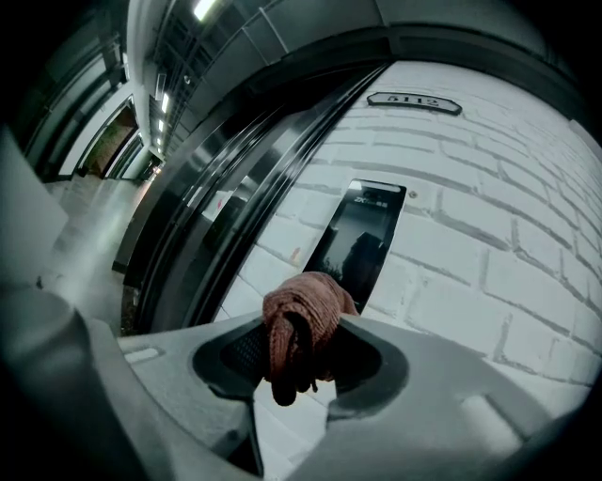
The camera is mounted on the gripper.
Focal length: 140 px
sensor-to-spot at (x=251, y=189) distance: 23.7 cm
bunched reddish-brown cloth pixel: (x=298, y=325)
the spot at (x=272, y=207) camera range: 24.2 cm
